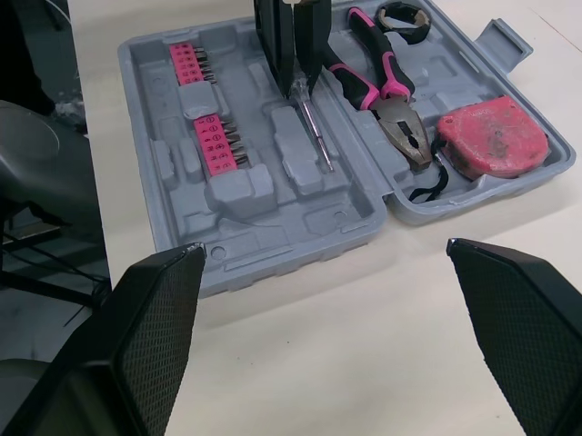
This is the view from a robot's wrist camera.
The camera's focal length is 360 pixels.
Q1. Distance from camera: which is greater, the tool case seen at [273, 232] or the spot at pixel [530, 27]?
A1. spot at pixel [530, 27]

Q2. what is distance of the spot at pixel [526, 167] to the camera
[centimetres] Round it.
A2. 20

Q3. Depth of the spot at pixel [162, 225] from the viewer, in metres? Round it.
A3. 0.19

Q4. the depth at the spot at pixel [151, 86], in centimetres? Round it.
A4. 25

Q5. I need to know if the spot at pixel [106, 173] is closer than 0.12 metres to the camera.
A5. no

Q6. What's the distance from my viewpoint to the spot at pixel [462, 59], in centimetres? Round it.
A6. 27

